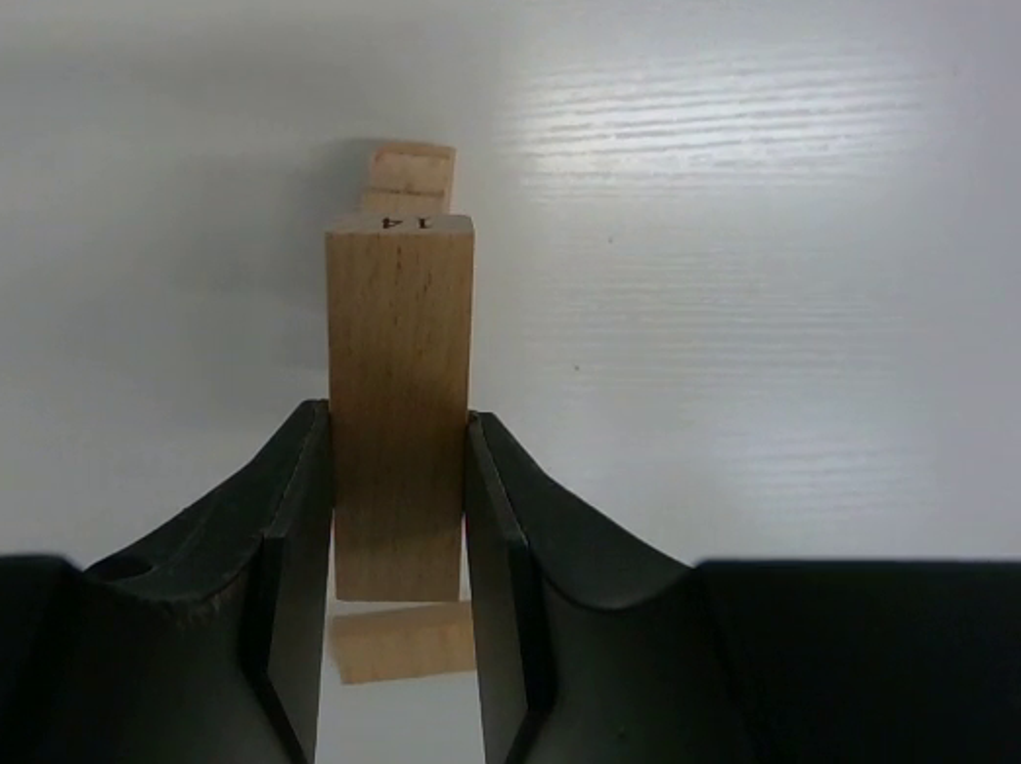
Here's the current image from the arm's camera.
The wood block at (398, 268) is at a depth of 0.12 m.
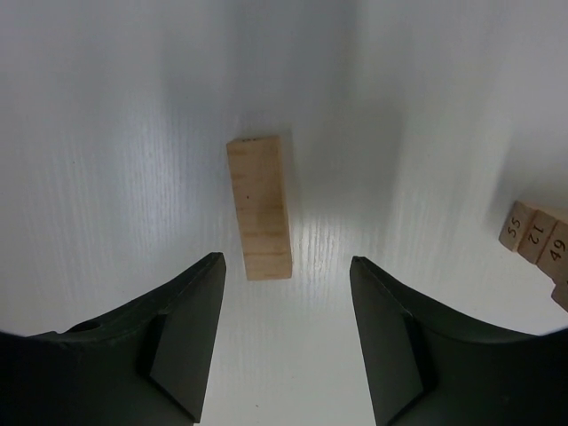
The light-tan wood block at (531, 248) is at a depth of 0.17 m.
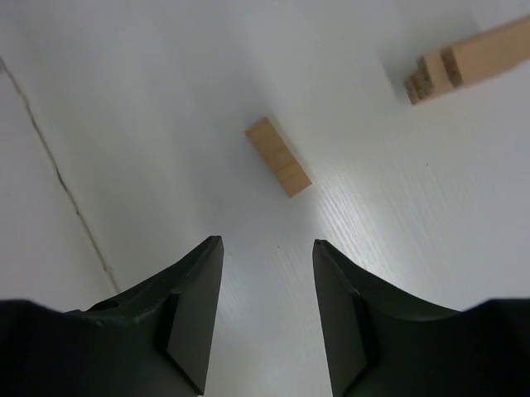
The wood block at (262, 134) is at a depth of 0.30 m.
